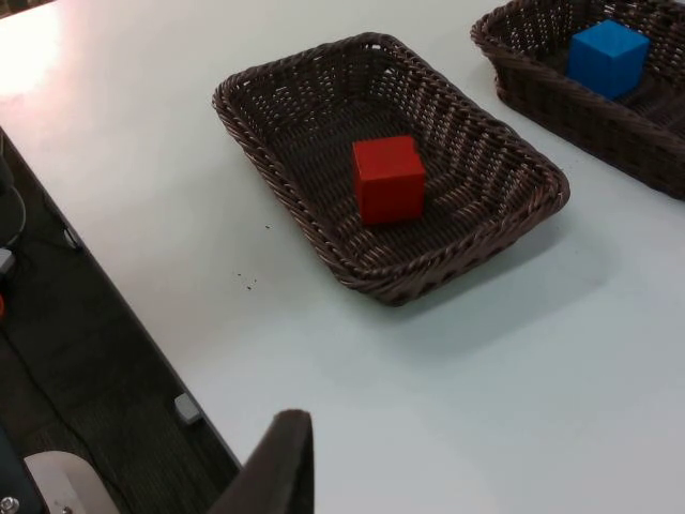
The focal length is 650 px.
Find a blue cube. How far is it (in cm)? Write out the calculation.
Location: (607, 56)
Opposite edges: (572, 41), (641, 74)
Size in pixels = √((641 − 572)² + (74 − 41)²) = 76 px
Physical size ≈ 7.5 cm
Distance = focal length × physical size / size in pixels = 650 × 7.5 / 76 = 64.1 cm
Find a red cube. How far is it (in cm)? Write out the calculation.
Location: (389, 168)
Opposite edges: (384, 138), (395, 221)
Size in pixels = √((395 − 384)² + (221 − 138)²) = 84 px
Physical size ≈ 6.7 cm
Distance = focal length × physical size / size in pixels = 650 × 6.7 / 84 = 51.8 cm
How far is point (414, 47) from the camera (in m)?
0.737
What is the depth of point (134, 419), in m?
1.276
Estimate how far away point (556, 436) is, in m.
0.417
